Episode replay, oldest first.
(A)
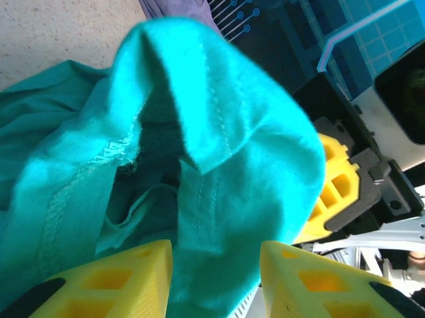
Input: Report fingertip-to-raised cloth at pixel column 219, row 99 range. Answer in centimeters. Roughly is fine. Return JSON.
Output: {"answer_cm": 6}
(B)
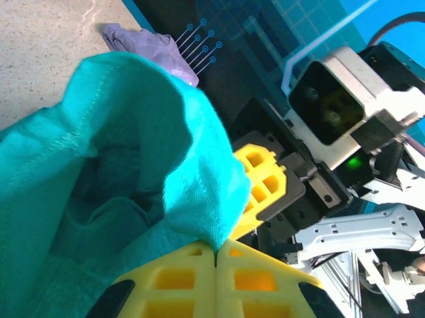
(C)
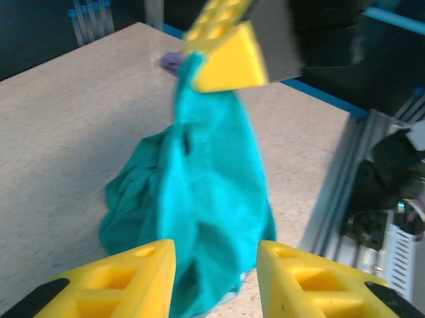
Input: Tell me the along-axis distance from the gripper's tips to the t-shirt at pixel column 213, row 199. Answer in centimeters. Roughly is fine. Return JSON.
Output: {"answer_cm": 6}
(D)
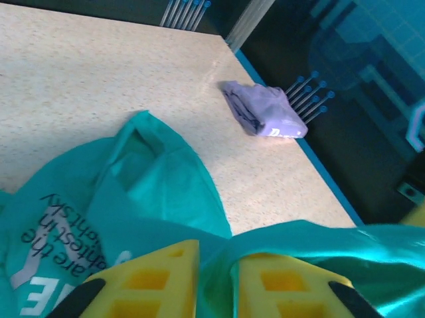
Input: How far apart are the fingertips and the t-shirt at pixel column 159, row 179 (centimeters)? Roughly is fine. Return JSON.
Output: {"answer_cm": 33}
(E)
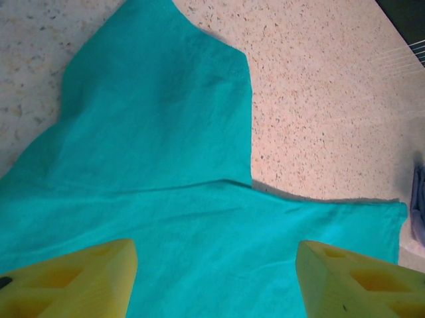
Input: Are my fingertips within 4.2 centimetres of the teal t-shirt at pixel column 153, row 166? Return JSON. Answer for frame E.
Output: {"answer": false}
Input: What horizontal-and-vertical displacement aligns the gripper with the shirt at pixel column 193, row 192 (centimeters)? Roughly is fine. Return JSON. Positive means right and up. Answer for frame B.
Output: {"right_cm": -1, "up_cm": 2}
